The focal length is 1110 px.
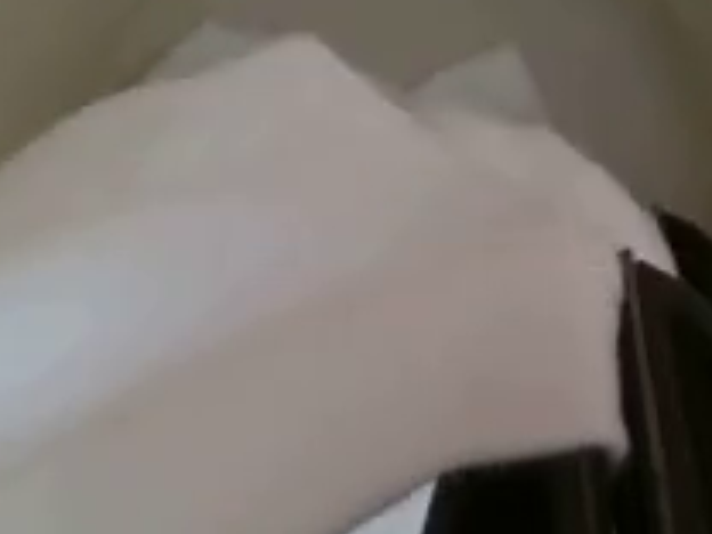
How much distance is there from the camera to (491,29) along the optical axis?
526 millimetres

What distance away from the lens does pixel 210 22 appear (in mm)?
494

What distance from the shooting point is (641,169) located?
535mm

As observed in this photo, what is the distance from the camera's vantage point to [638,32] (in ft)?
1.72

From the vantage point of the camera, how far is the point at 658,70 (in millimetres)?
528

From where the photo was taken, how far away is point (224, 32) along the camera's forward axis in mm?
495
